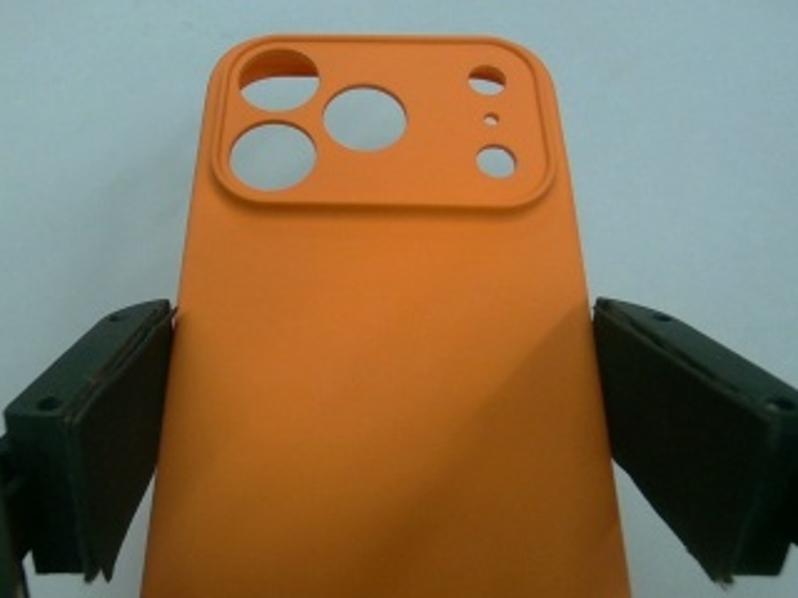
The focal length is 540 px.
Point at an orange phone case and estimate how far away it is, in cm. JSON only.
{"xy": [385, 467], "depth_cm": 7.7}
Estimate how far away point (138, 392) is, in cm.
7.8
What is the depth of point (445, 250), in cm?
9.0
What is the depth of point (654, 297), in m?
0.159
